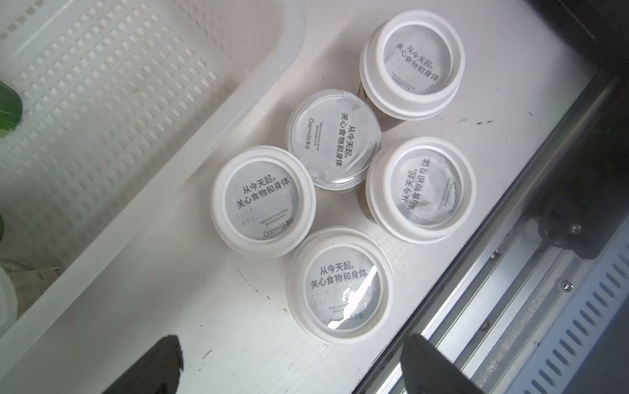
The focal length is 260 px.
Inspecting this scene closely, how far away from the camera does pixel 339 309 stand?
168mm

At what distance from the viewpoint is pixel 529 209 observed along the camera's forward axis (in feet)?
0.883

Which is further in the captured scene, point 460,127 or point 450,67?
point 460,127

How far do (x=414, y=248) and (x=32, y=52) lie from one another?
1.298 ft

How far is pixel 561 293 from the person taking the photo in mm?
263

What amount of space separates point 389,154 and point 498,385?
228 mm

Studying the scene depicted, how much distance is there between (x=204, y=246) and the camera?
0.230 metres

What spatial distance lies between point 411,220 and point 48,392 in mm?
327

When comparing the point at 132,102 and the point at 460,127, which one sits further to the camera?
the point at 460,127

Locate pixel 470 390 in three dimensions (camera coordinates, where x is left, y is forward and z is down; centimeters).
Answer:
(-3.9, 6.9, 4.6)

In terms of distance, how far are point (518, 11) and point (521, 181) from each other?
0.546 ft

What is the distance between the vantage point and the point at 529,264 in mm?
264

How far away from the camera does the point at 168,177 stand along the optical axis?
0.437ft

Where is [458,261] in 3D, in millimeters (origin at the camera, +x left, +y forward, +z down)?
(-135, 258, 58)

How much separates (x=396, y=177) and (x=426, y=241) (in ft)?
0.145

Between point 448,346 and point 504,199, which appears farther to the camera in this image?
point 504,199

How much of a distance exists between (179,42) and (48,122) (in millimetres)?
139

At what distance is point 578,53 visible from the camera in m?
0.291

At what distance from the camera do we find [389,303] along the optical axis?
6.70 inches

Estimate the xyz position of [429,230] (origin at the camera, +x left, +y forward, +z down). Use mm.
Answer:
(-74, 176, 21)

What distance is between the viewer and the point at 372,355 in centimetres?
24.0
